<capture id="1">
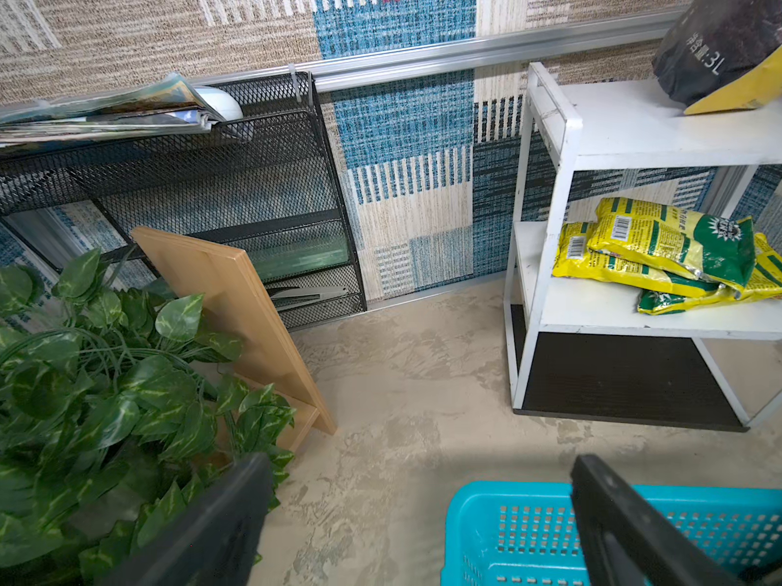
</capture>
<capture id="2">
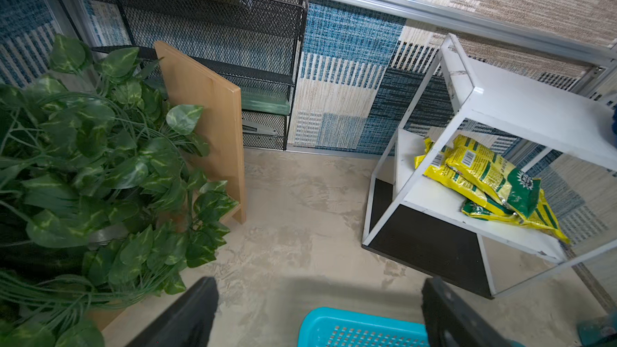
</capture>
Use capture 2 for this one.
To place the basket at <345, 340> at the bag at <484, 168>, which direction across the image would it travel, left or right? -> Right
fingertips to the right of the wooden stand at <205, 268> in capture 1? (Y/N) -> Y
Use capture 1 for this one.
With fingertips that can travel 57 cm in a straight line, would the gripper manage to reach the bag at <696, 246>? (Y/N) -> Y
